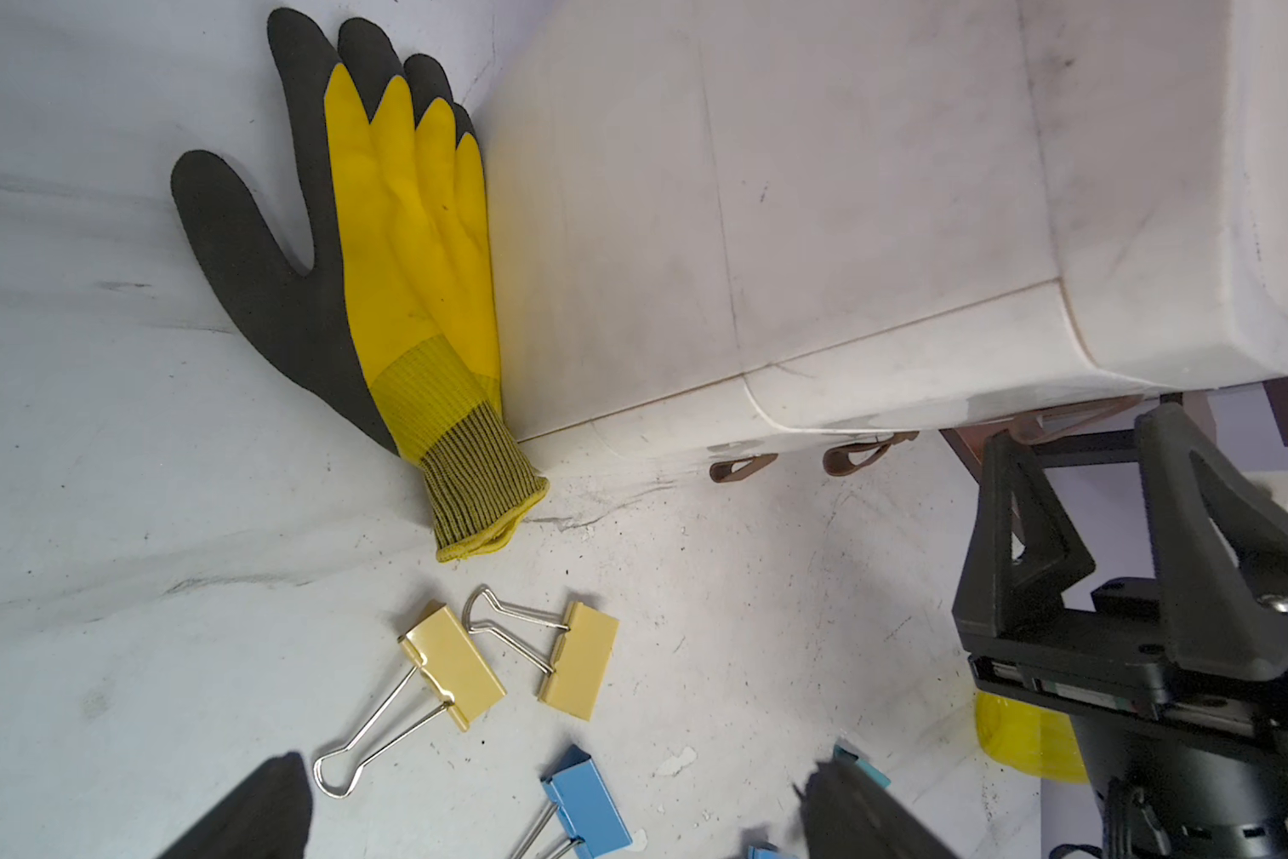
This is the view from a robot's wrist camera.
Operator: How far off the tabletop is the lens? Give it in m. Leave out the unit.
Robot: 0.264
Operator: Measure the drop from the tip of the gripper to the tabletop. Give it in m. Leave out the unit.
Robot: 0.181
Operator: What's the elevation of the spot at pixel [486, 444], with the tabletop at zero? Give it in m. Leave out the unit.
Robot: 0.033
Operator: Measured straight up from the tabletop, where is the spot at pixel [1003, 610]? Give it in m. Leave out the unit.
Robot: 0.168
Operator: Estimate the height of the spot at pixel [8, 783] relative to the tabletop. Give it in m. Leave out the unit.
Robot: 0.000
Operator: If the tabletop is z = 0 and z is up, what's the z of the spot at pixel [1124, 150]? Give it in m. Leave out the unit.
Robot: 0.244
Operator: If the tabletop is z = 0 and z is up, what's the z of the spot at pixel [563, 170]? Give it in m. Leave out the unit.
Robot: 0.073
